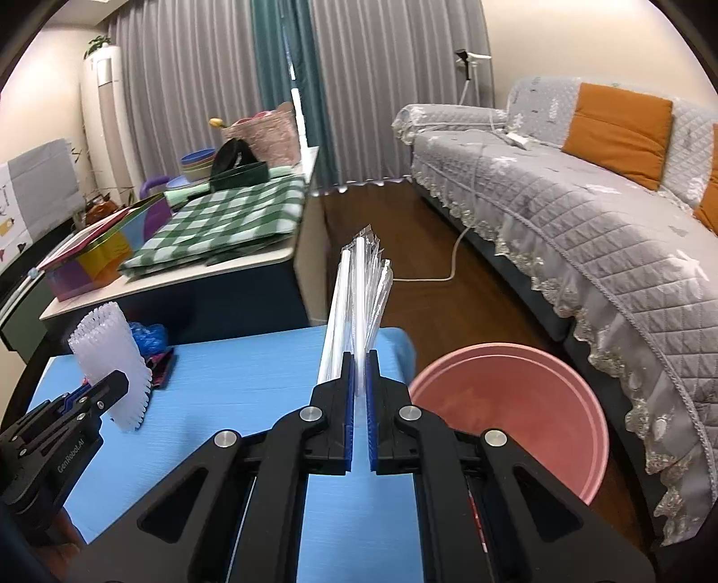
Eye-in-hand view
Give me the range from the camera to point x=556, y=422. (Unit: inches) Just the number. 10.6
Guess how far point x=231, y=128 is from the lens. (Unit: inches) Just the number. 25.4
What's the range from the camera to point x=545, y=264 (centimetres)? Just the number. 53.5
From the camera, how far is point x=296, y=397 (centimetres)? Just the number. 25.2
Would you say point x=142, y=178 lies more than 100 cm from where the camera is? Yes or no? Yes.
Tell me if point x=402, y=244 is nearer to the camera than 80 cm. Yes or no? No.
